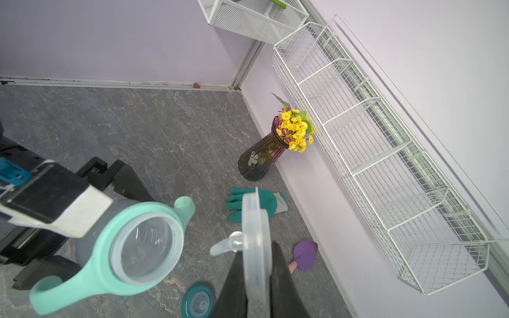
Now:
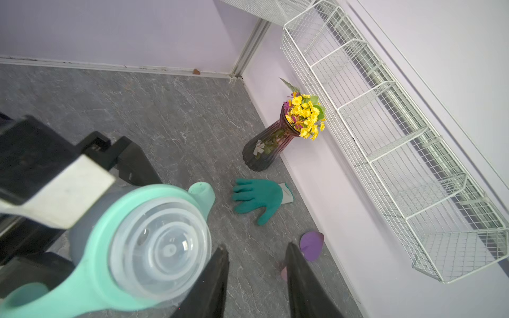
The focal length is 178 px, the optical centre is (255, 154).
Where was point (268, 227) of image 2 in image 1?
hidden
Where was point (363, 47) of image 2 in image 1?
[349, 64]
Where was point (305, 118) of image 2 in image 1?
[294, 131]
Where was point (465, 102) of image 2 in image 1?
[445, 117]
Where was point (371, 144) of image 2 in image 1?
[360, 155]
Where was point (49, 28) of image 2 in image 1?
[61, 52]
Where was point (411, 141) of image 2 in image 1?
[396, 154]
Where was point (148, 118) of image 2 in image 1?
[148, 132]
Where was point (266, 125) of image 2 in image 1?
[261, 136]
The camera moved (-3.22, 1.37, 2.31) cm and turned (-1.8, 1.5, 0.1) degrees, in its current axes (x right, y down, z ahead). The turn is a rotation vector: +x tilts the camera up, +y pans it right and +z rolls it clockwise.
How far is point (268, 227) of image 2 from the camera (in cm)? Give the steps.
Match in image 1: hidden, so can't triangulate
Depth ≈ 51.5 cm
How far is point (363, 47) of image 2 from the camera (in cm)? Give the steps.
Match in image 1: (349, 64)
Lens distortion: small, but non-square pixels can throw off triangulation
Depth ≈ 43.7 cm
